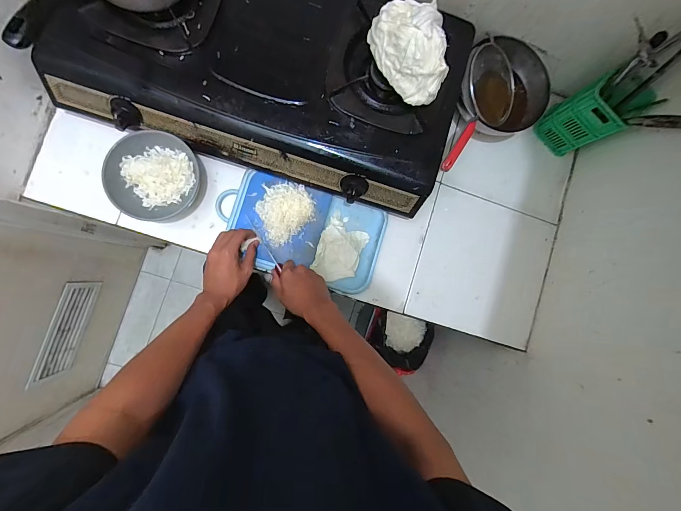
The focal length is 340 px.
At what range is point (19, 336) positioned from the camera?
2.839 feet

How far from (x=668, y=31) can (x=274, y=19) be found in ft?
2.068

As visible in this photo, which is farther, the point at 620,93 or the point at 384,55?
the point at 620,93

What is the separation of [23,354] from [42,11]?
877mm

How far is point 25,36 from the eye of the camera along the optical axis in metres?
0.412

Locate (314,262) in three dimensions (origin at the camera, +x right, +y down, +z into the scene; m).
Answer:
(-0.051, 0.014, 0.679)

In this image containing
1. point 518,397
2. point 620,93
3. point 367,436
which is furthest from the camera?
point 518,397

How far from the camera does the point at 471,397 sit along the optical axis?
3.030 feet

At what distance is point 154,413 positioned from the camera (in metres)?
0.365

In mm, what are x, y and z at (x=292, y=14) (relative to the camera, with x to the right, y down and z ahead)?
(-83, -412, 578)

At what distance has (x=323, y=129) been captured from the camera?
595mm

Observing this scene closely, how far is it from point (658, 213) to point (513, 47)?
0.424 m

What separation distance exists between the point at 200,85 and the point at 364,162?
0.305 meters

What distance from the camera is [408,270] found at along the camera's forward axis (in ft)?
2.410

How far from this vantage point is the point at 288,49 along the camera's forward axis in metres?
0.584

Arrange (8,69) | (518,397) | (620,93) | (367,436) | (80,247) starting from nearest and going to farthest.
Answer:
(367,436) → (8,69) → (620,93) → (518,397) → (80,247)

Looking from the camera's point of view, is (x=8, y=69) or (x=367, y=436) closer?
(x=367, y=436)

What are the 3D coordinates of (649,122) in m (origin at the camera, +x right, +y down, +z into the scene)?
(0.526, -0.226, 0.574)

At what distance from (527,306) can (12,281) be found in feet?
3.955

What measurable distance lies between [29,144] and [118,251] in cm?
60.3

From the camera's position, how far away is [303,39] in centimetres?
58.2

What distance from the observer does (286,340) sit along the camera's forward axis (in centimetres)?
51.8
